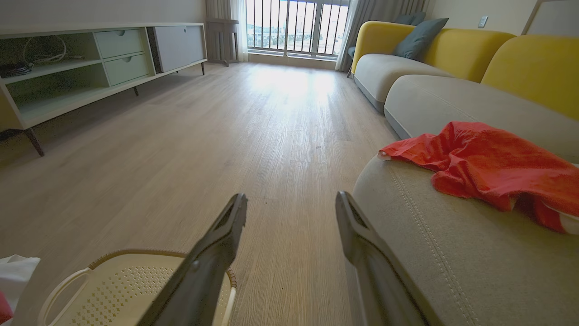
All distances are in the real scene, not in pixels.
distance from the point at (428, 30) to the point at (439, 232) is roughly 8.1 ft
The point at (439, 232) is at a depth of 1.0 ft.
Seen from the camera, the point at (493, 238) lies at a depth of 0.9 ft.
